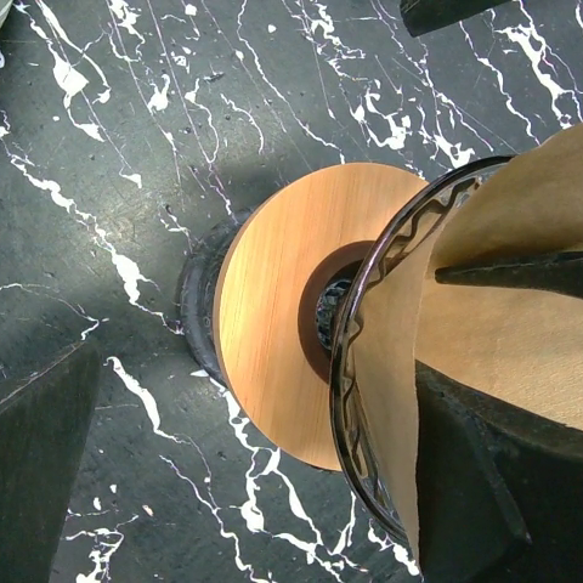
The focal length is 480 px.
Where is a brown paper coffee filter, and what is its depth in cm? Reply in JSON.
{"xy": [549, 352], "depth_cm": 14.1}
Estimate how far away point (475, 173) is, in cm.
12.0
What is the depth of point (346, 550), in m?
0.305
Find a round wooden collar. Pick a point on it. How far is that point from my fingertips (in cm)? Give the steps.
Where the fingertips would meet: pixel (234, 355), depth ≈ 14.9 cm
Round wooden collar: pixel (315, 230), depth ≈ 17.7 cm
Forward = object depth - fingertip depth = 17.7 - 14.9 = 2.8 cm
Right of the fingertips ≈ 3.0 cm
Down from the fingertips ≈ -4.3 cm
Total distance = sqrt(forward^2 + right^2 + down^2) = sqrt(2.8^2 + 3.0^2 + (-4.3)^2) = 5.9 cm
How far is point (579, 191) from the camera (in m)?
0.116
